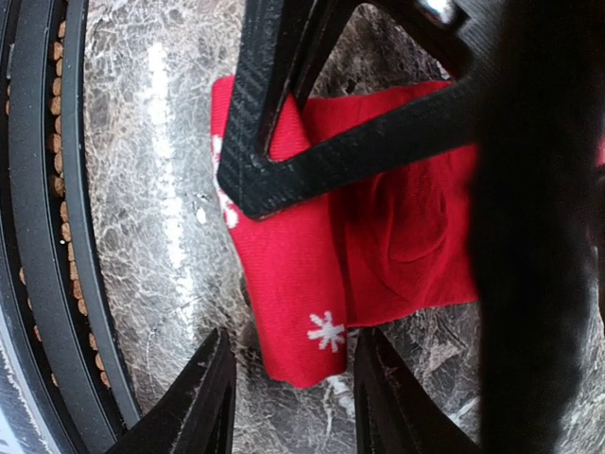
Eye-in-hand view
**Depth reading at the surface at [158, 391]?**
109mm

**Determine whether the surface at [450, 306] is located at a distance greater than 200mm from the camera.**
No

**Does the surface at [416, 156] appear deeper in the image than the surface at [317, 218]?**
No

**How far is the surface at [243, 257] from where the picture was taken?**
84mm

**From the camera, how far is the surface at [337, 175]?**
62mm

